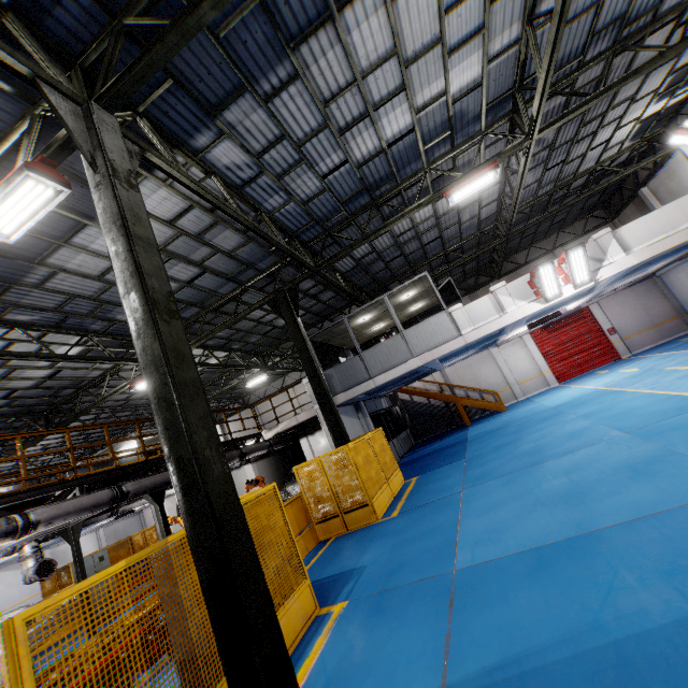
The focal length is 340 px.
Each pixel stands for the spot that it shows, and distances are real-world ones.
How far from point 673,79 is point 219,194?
640 inches

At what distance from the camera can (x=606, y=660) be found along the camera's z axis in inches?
112

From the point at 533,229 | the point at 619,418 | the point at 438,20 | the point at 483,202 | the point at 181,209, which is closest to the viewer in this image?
the point at 438,20

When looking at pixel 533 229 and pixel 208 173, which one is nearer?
pixel 208 173

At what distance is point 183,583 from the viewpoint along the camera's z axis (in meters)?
4.14

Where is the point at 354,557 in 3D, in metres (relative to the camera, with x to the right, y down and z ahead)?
(0.23, 4.78, 7.70)

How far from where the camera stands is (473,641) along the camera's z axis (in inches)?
145

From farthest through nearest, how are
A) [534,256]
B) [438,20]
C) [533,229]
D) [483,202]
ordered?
[534,256]
[533,229]
[483,202]
[438,20]

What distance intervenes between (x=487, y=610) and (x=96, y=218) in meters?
10.3

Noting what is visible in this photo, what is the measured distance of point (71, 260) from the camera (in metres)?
8.75

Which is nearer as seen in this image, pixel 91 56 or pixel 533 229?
pixel 91 56

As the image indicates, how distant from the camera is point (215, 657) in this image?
4066mm

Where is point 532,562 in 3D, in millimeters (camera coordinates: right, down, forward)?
(2532, 2936, 4617)

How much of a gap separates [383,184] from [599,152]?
444 inches

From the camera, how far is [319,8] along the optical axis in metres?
5.89

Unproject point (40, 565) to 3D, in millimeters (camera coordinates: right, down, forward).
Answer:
(-9007, 6584, 10203)

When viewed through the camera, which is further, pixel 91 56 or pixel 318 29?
pixel 318 29

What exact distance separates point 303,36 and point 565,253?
9.93 meters

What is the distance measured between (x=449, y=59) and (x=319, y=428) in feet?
53.1

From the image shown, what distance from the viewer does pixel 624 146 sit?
1560 centimetres

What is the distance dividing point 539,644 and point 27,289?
40.9 feet

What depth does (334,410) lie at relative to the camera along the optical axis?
1126cm

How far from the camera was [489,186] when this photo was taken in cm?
1395
